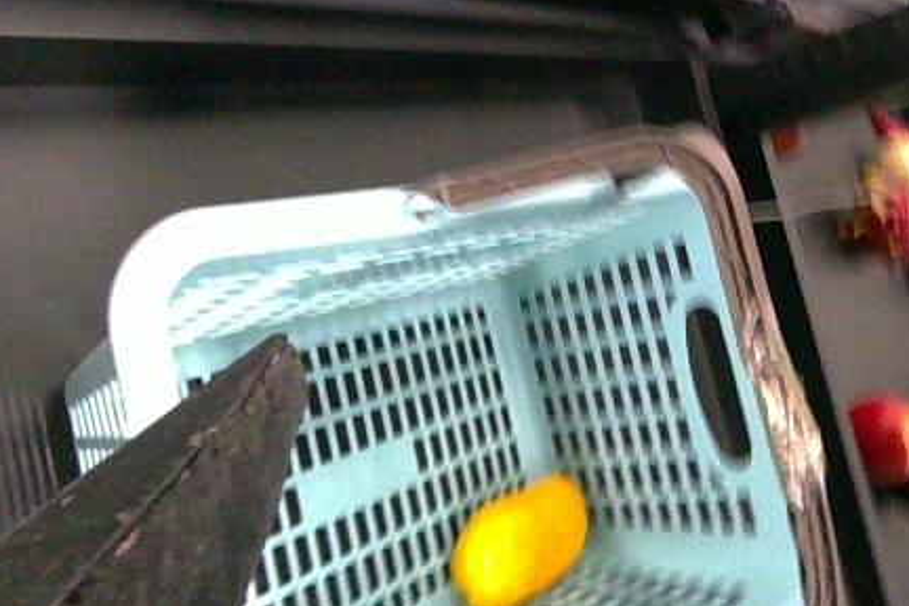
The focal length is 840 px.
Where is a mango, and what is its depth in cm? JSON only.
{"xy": [520, 543], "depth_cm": 53.3}
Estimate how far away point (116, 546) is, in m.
0.067
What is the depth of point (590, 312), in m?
0.581
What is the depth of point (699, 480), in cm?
53.4
